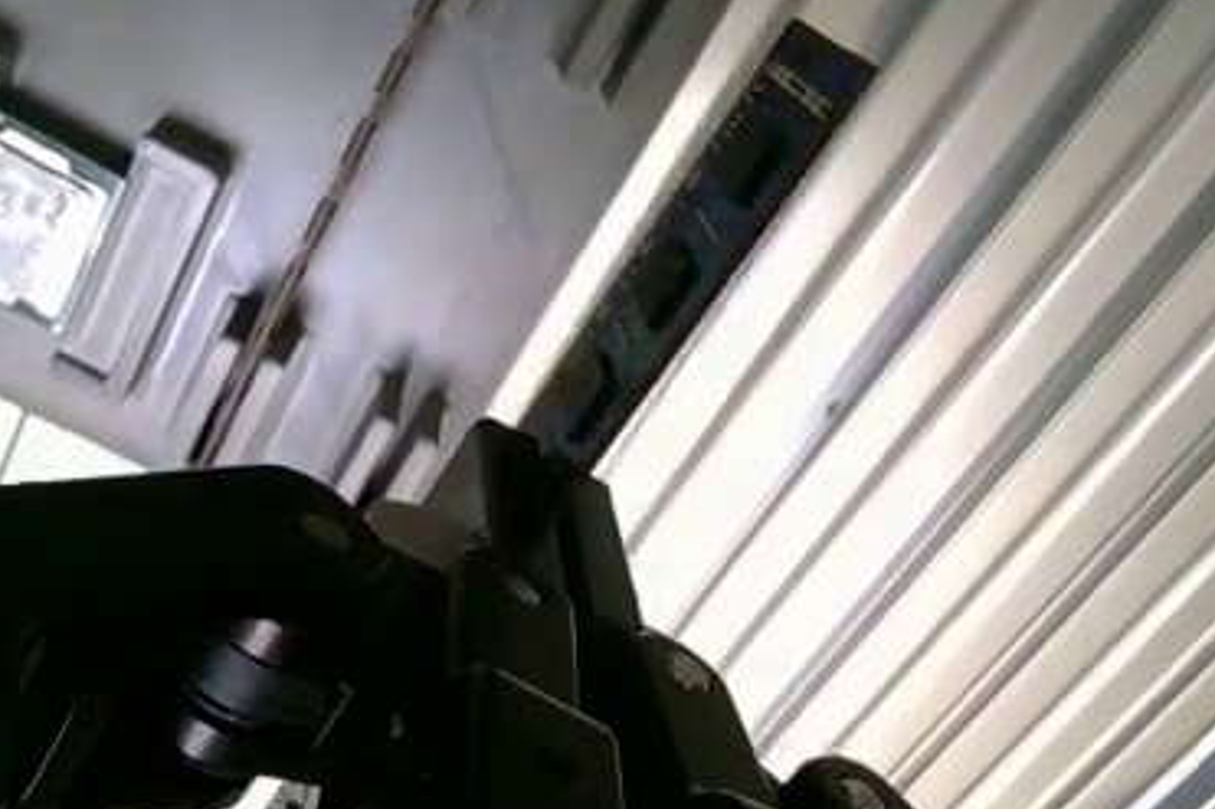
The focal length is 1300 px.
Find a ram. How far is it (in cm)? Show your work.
Position in the image: (725, 221)
Opposite edges: (550, 442), (836, 43)
Apparent span = √((836 − 550)² + (442 − 43)²) = 491 px
True span ≈ 5.3 cm
Distance = focal length × true span ÷ apparent span = 1300 × 5.3 ÷ 491 = 14.0 cm
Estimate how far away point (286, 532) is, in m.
0.11
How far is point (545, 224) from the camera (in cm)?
27.0
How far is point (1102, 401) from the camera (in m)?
0.29
